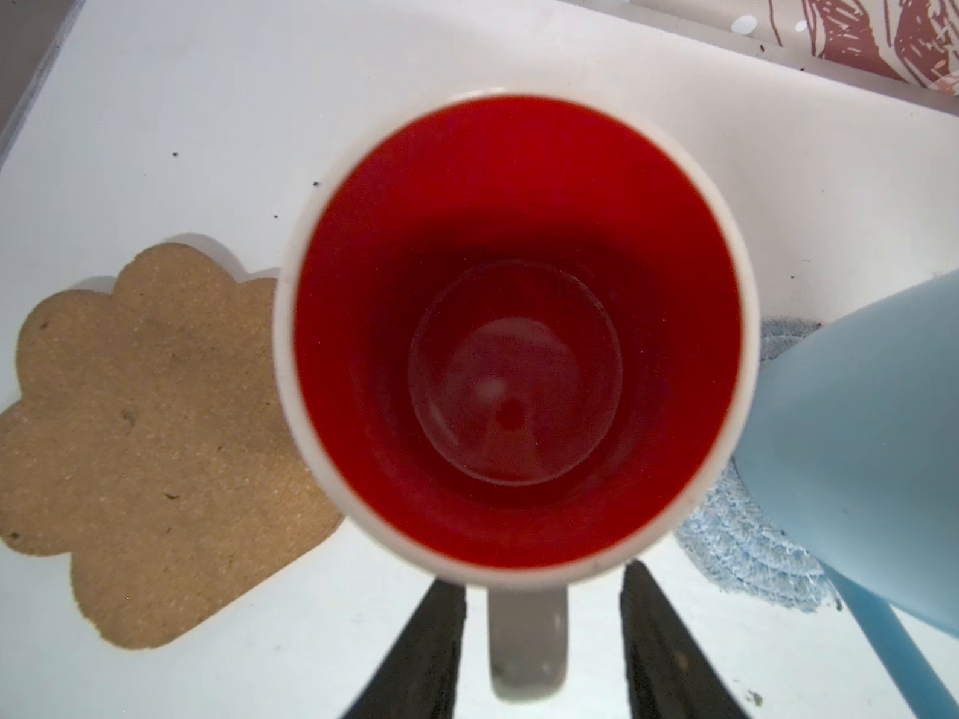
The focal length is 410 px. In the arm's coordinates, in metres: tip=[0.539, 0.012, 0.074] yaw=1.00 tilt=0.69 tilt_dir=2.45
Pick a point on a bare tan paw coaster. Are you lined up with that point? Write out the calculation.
Bare tan paw coaster: at (145, 434)
Spot straight below the gripper: (537, 584)
Error right in the image ≈ -0.131 m
Error up in the image ≈ 0.034 m
Image right, in the arm's axes = (cos(yaw), sin(yaw)) = (cos(1.00), sin(1.00)) = (0.540, 0.841)
Image up, in the arm's axes = (-sin(yaw), cos(yaw)) = (-0.841, 0.540)
Move = error right · image right + error up · image up = -0.131 · (0.540, 0.841) + 0.034 · (-0.841, 0.540) = (-0.099, -0.092) m
Target = tip + move = (0.539, 0.012) + (-0.099, -0.092) = (0.440, -0.080) m
Distance to move = √((-0.099)² + (-0.092)²) = 0.135 m
Lined up (within 0.02 m)? 0.135 ≥ 0.02, so no
